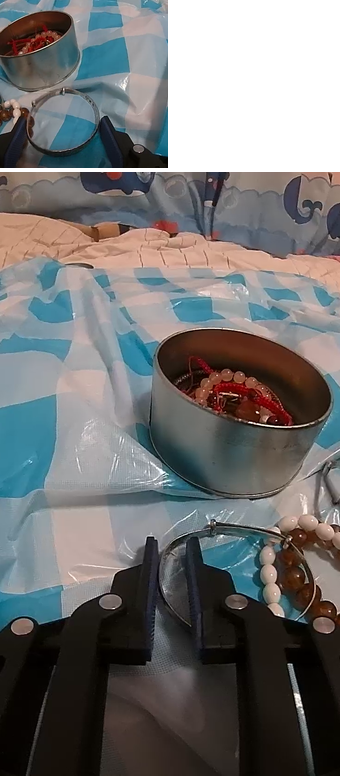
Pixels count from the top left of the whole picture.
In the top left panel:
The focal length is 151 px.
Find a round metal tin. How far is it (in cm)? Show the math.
Location: (38, 71)
Edges: (1, 66), (75, 36)
Apparent size = sqrt((75 - 1)**2 + (66 - 36)**2) = 80 px
True size ~ 8.3 cm
Depth = focal length * true size / apparent size = 151 * 8.3 / 80 = 15.7 cm
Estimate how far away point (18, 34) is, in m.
0.194
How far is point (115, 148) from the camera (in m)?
0.078
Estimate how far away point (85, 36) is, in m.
0.211
